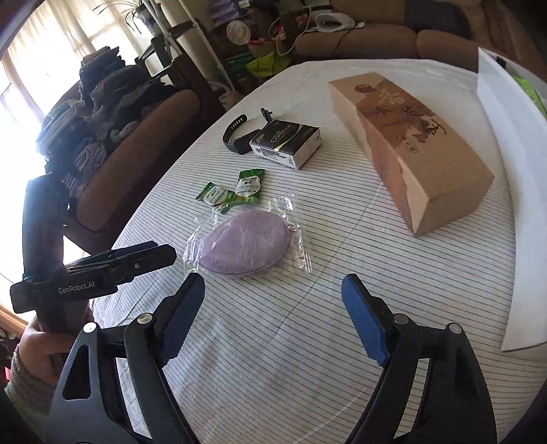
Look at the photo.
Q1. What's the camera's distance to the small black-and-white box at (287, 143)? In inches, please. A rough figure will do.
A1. That's 9in.

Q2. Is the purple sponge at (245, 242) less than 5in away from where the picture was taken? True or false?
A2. False

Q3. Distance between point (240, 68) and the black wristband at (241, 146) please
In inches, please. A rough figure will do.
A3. I get 55in.

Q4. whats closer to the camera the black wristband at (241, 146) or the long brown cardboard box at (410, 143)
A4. The long brown cardboard box sits closer.

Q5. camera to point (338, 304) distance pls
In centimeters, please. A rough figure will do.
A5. The depth is 14cm.

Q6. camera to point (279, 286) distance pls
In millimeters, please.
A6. Its depth is about 166mm.

